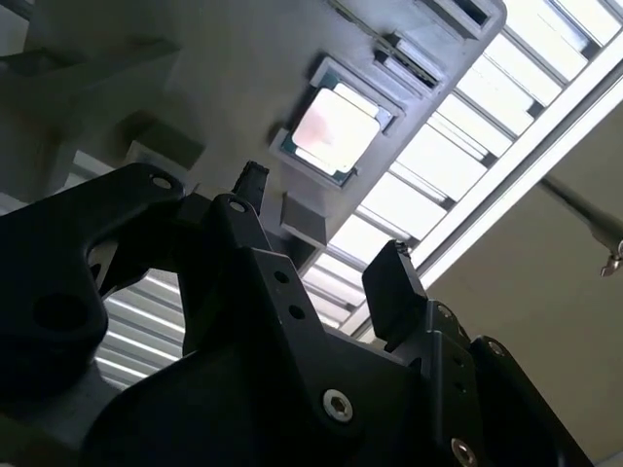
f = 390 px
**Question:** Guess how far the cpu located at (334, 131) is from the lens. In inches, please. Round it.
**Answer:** 9 in

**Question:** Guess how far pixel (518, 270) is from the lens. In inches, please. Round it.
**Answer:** 53 in

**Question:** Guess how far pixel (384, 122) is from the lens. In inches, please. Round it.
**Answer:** 9 in

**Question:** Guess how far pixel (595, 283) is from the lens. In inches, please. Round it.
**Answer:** 55 in

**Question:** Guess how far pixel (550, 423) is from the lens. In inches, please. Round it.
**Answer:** 3 in

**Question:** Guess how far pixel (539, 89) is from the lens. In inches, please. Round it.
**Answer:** 9 in

